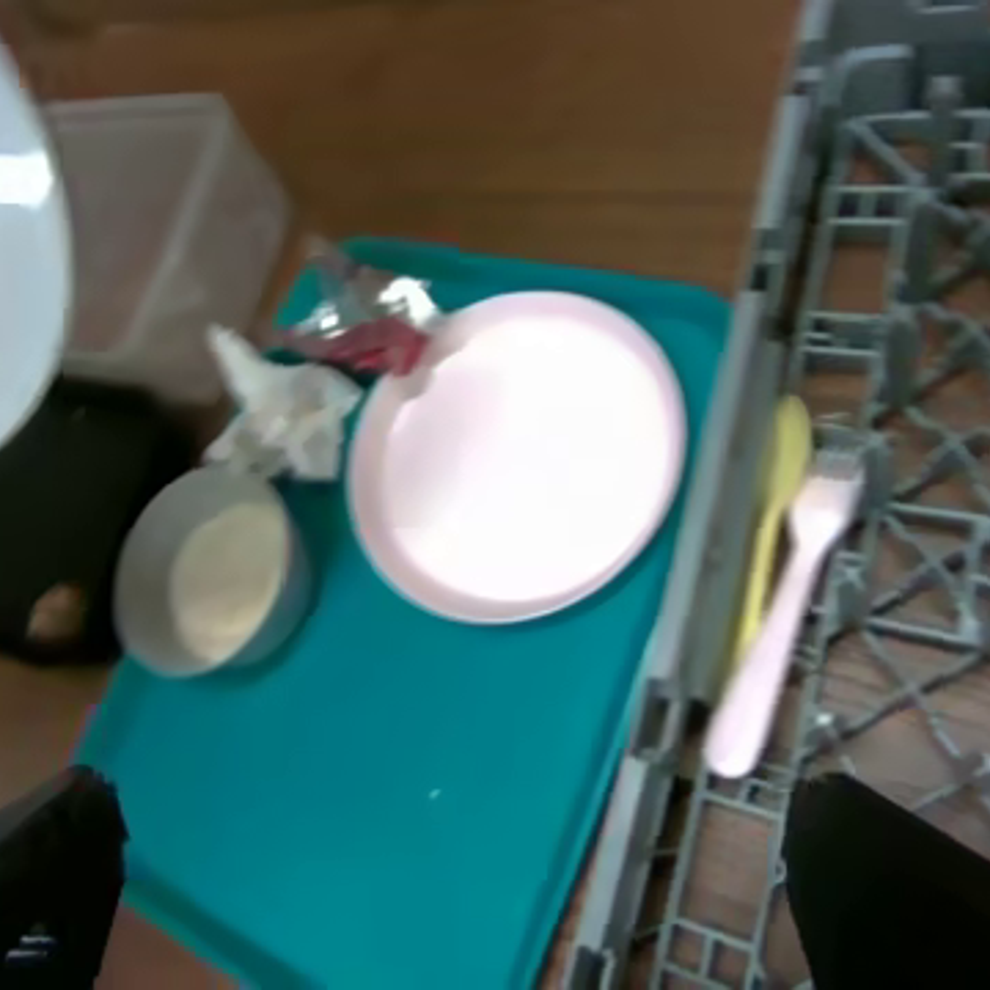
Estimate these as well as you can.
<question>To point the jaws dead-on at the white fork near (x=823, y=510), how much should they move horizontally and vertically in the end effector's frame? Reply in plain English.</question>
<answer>Aligning the claw with the white fork near (x=823, y=510) in the gripper's frame takes 6.2 inches to the right and 3.8 inches down.</answer>
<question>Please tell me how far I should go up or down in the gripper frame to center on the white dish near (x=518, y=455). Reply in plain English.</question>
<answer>The up/down move of the end effector in its own frame that lines it up with the white dish near (x=518, y=455) is 4.5 inches down.</answer>
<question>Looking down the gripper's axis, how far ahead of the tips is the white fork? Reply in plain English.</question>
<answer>The gripper's remaining advance to be level with the white fork is 10.8 inches.</answer>
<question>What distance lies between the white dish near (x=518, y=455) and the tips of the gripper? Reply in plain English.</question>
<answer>The separation between the fingertips and the white dish near (x=518, y=455) measures 15.7 inches.</answer>
